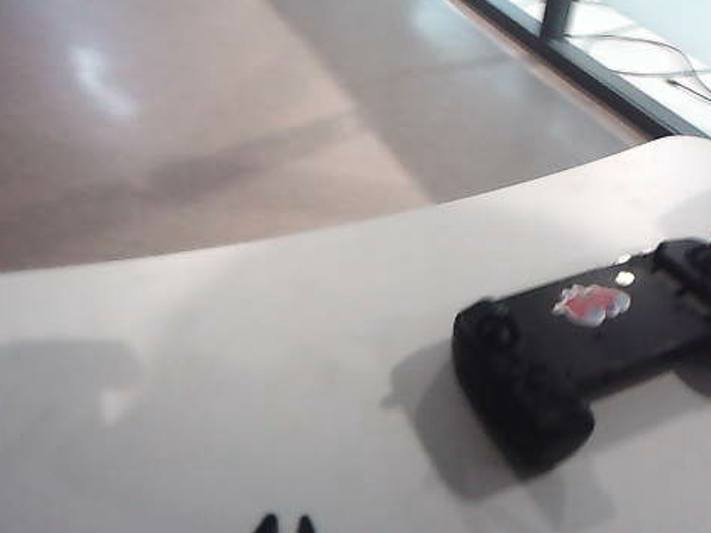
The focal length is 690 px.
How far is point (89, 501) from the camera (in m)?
0.385
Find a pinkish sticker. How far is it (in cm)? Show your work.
Pixel: (589, 307)
Opposite edges: (559, 299), (622, 312)
Span in the image = √((622 − 559)² + (312 − 299)²) = 64 px
Real span ≈ 4.1 cm
Depth = focal length × real span ÷ span in the image = 690 × 4.1 ÷ 64 = 44.2 cm
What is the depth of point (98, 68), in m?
2.381
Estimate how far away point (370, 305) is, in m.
0.507
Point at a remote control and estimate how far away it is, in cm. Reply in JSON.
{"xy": [534, 353], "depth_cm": 42.4}
